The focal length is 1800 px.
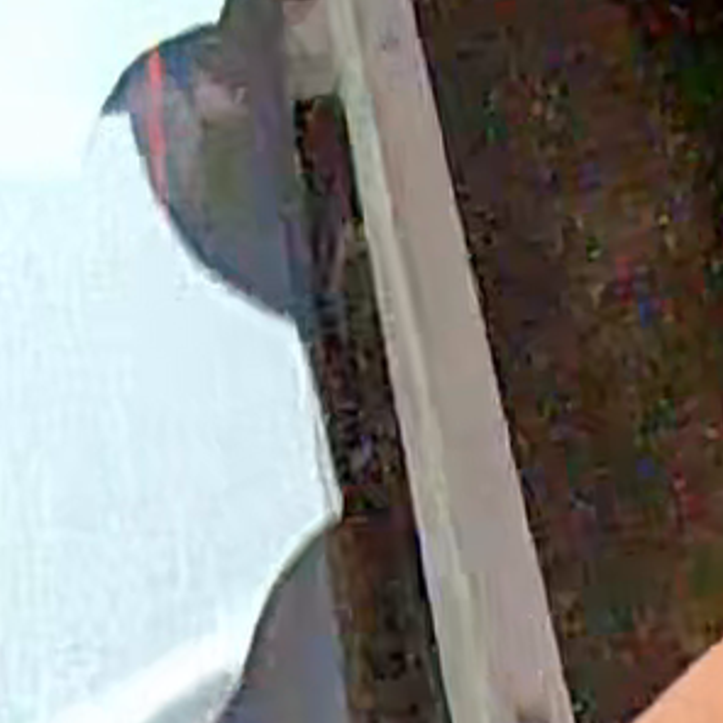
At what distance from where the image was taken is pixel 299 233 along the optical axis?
733 mm

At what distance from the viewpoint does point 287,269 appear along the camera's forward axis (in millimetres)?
719

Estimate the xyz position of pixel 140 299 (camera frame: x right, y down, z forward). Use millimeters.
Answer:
(-85, -24, 690)

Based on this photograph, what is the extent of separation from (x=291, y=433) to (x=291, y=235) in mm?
105

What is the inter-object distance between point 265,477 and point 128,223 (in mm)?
135

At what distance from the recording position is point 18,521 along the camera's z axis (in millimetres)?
610

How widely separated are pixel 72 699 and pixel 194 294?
7.48 inches

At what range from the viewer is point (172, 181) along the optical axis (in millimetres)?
736

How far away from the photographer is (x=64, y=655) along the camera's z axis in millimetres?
575

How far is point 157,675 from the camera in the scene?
577mm

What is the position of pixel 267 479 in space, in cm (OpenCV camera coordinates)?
(-3.3, 4.2, 64.0)

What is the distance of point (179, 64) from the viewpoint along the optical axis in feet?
2.60

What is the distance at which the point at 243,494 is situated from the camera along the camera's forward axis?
2.083 ft

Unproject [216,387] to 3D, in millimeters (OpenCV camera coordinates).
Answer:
(-54, 9, 668)

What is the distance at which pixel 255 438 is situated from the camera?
2.143ft

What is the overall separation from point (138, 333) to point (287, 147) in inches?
5.40
